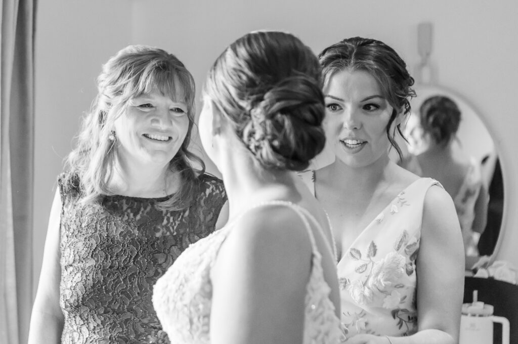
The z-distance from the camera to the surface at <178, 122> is 191 cm.
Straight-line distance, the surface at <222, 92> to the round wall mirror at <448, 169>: 149 cm.
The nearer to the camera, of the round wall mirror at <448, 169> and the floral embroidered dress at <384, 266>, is the floral embroidered dress.
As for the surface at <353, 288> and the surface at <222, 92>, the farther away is the surface at <353, 288>.
